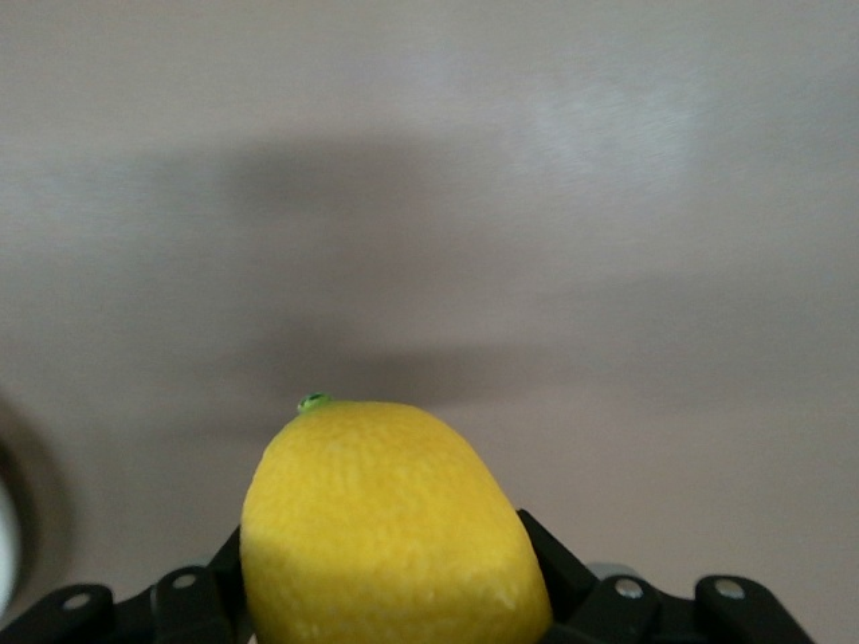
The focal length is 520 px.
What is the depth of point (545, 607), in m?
0.099
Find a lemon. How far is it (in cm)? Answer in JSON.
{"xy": [383, 535], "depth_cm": 10.1}
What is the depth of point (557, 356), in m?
0.255
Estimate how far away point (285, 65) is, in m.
0.223
